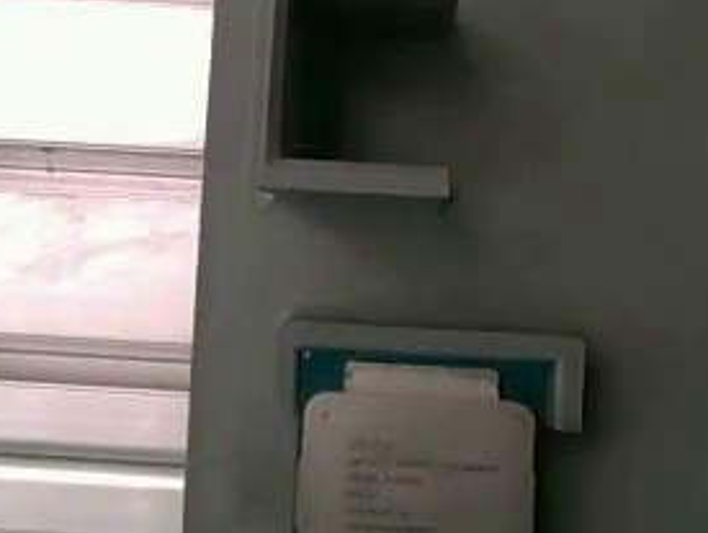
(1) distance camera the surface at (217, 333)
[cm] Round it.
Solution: 20
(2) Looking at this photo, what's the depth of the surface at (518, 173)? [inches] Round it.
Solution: 8
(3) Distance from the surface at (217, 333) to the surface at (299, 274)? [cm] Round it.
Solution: 2
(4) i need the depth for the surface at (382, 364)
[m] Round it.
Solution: 0.19
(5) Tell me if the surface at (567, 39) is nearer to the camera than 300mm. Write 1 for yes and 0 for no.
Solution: 1
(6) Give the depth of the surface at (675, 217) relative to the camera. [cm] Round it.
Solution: 20
